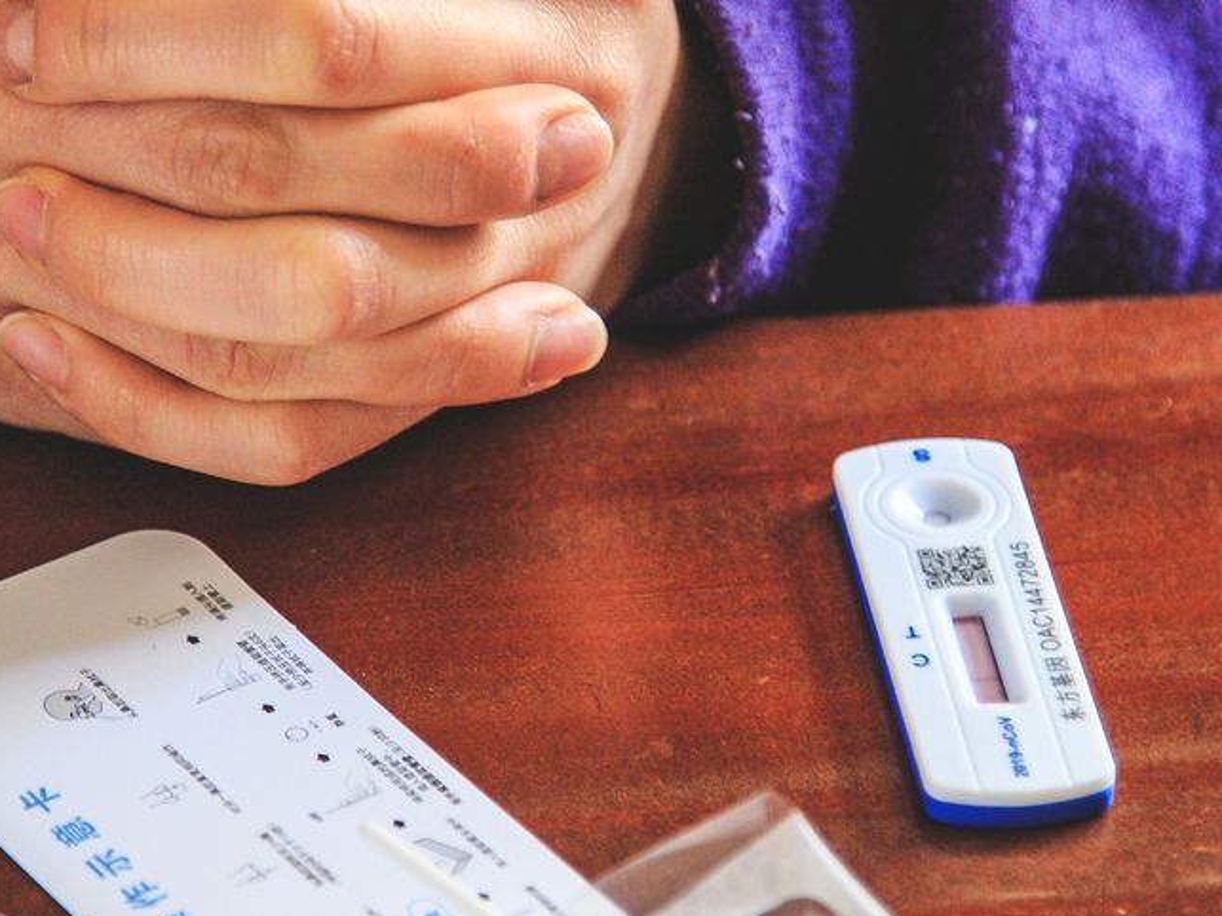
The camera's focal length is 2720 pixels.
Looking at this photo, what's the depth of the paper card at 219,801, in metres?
About 0.389 metres.

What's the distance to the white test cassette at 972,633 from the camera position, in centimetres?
About 42.6 centimetres.

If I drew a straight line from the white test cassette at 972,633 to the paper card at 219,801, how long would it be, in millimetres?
About 119 millimetres.

